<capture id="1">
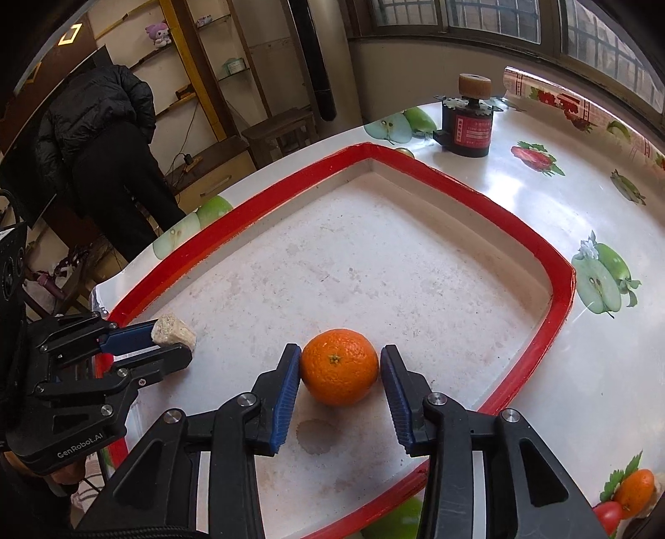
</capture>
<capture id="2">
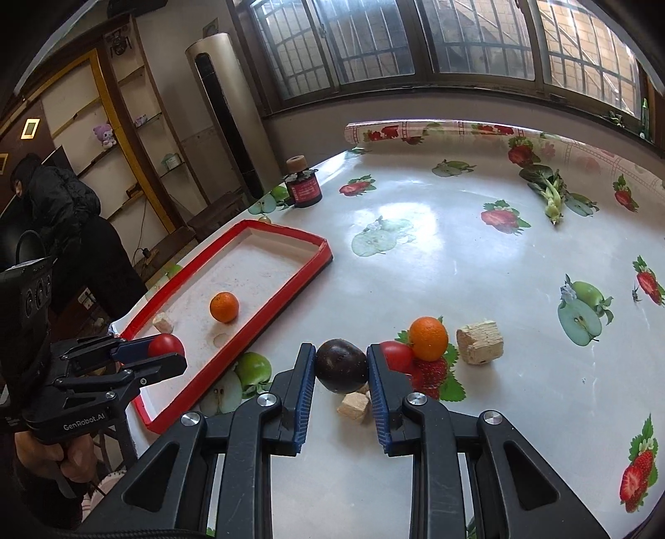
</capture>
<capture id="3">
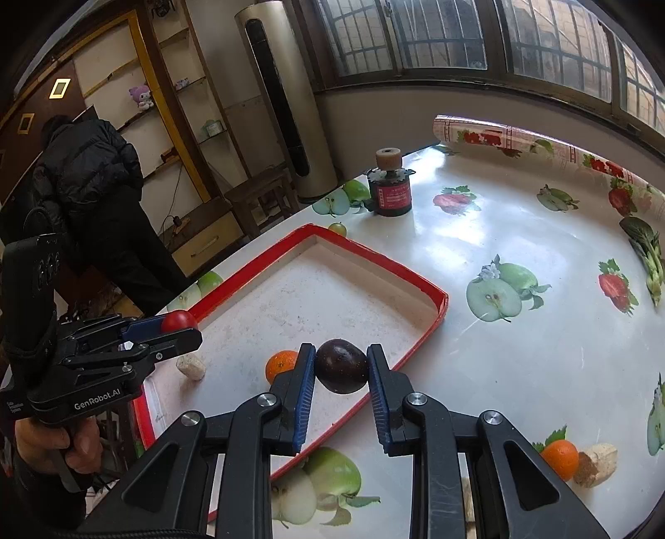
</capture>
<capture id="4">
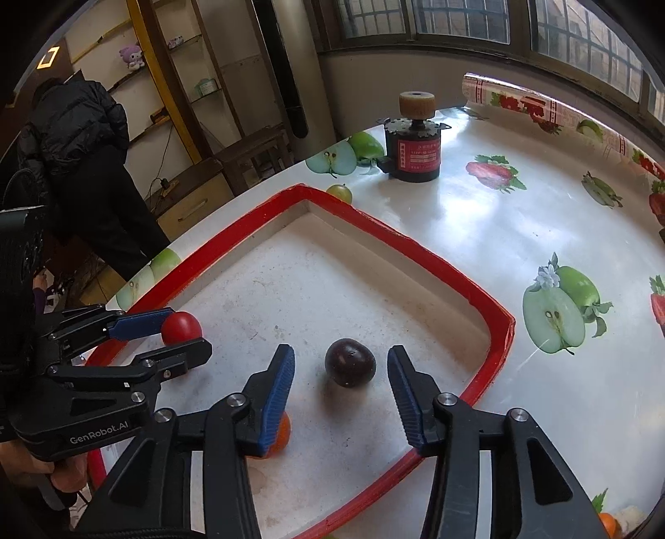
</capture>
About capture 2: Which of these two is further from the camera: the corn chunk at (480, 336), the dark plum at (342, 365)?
the corn chunk
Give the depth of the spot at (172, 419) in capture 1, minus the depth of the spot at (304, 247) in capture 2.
-28.4 centimetres
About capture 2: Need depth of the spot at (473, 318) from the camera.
roughly 21.2 centimetres
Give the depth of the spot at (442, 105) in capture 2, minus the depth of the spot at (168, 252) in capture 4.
75.9 centimetres
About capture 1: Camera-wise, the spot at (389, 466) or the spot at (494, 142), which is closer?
the spot at (389, 466)
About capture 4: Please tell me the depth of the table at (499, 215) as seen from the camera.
roughly 19.4 centimetres
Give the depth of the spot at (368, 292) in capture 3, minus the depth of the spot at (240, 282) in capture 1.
8.0 centimetres
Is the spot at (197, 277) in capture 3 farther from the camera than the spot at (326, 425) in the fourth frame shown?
yes
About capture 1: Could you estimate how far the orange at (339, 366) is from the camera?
roughly 10.1 centimetres
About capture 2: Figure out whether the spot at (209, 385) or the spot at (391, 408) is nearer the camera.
the spot at (391, 408)
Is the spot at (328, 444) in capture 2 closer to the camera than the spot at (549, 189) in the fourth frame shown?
yes
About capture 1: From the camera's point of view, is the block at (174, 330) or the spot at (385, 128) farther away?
the spot at (385, 128)
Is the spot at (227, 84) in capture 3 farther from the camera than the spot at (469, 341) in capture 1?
yes
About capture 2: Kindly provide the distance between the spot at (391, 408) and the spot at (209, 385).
roughly 21.7 centimetres
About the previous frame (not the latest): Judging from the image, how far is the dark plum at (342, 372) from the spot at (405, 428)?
roughly 4.2 centimetres
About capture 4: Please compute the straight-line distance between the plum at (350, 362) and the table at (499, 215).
roughly 18.7 centimetres
